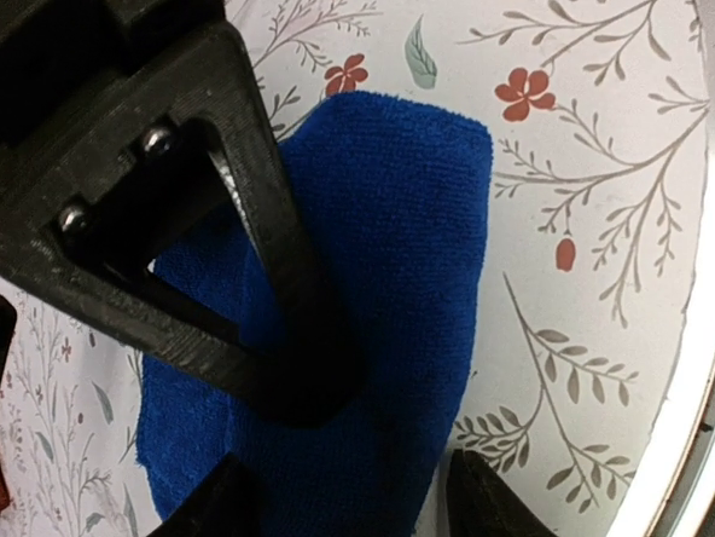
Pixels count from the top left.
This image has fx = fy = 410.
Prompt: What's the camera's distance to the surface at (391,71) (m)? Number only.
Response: 0.128

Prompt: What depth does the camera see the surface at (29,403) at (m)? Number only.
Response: 0.225

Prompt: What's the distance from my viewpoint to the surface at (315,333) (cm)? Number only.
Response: 8.2

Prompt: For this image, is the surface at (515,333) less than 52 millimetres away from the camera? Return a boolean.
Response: false

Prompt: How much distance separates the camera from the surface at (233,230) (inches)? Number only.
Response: 5.5

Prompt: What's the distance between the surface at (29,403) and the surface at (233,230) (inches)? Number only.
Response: 9.5

